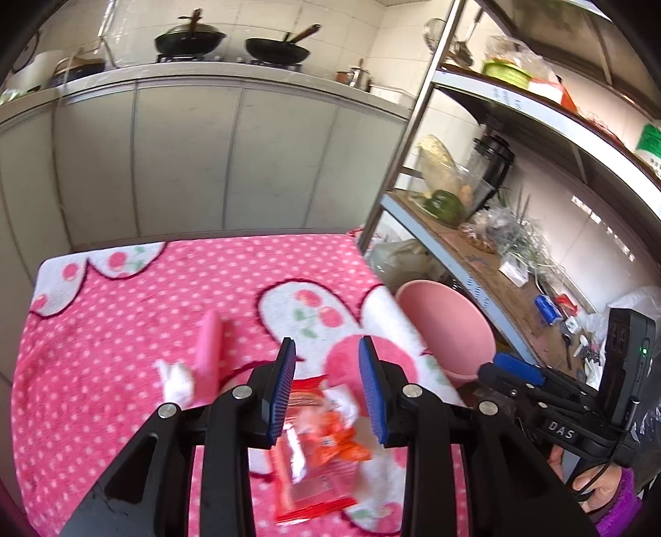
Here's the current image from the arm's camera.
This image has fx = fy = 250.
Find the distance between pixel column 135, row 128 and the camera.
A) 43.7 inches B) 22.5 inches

B)

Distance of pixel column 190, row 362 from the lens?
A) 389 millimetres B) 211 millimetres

B)

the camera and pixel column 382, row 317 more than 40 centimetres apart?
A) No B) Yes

A)

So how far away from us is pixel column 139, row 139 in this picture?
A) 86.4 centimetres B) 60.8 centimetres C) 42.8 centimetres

B)

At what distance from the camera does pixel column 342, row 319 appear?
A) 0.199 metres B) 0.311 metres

B)

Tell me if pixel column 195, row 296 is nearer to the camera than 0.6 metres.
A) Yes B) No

A)

